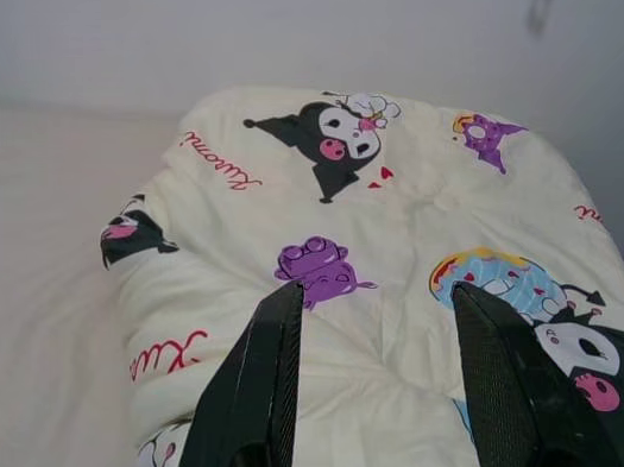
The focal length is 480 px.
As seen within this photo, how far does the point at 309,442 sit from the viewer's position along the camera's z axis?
0.301 metres

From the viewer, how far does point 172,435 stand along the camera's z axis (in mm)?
347

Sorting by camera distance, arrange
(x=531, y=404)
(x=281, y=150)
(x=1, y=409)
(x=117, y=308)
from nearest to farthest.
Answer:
(x=531, y=404) → (x=1, y=409) → (x=117, y=308) → (x=281, y=150)

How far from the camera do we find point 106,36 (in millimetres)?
891

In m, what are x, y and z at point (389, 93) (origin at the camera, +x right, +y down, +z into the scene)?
(0.144, -0.260, 0.892)

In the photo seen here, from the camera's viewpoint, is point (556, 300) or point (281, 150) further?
point (281, 150)

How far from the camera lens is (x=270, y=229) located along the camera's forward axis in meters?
0.582

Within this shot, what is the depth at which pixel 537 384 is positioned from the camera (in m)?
0.074

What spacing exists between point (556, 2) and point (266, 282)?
0.693m

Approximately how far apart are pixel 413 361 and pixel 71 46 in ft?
2.772

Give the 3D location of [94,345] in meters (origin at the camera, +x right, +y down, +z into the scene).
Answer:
(-0.226, 0.116, 0.509)

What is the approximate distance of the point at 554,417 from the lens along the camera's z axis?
0.226 ft

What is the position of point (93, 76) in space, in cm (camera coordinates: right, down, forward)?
(-41.5, -29.8, 93.3)

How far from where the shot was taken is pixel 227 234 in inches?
22.36

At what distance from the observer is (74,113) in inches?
35.61

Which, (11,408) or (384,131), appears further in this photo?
(384,131)

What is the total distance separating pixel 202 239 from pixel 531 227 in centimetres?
42.5

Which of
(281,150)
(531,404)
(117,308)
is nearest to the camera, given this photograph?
(531,404)

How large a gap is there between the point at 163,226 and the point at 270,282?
149 millimetres

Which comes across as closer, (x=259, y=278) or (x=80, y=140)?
(x=259, y=278)

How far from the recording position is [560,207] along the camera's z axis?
67.2 centimetres

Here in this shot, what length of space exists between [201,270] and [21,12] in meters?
0.750

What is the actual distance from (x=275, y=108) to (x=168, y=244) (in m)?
0.378
